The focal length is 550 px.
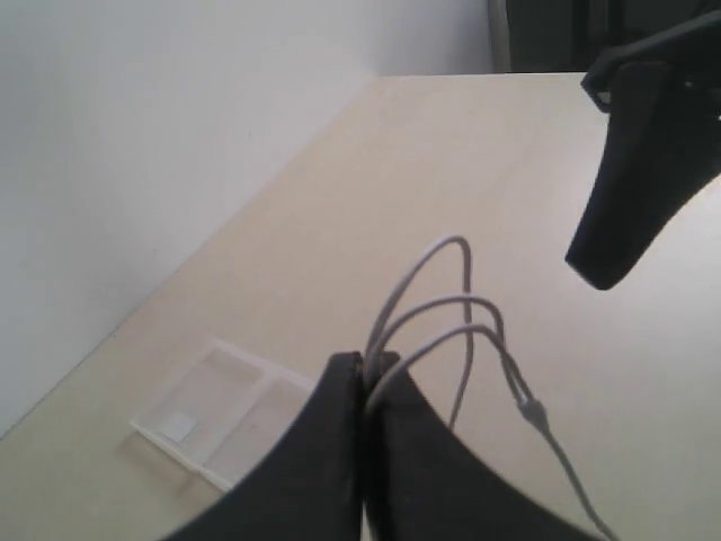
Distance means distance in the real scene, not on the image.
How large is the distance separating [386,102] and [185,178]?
393 millimetres

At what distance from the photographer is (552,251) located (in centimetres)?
57.1

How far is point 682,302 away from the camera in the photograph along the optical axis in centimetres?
48.4

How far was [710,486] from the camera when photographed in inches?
14.53

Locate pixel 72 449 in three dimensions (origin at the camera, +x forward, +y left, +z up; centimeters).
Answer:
(54.3, 27.7, -19.8)

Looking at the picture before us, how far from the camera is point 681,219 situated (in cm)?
55.9

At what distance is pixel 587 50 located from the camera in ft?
7.78

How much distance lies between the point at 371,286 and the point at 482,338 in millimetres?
143

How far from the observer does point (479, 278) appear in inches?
22.41

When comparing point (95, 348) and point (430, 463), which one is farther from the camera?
point (95, 348)

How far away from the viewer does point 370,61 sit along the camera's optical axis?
3.321 feet

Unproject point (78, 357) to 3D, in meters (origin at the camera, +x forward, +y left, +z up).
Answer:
(0.632, 0.316, -0.127)

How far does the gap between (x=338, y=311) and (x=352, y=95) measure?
52.0 cm

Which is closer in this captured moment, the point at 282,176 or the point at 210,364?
the point at 210,364

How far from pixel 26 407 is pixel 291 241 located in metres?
0.34

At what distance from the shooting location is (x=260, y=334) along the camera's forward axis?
593 millimetres

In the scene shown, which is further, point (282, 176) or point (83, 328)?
point (282, 176)

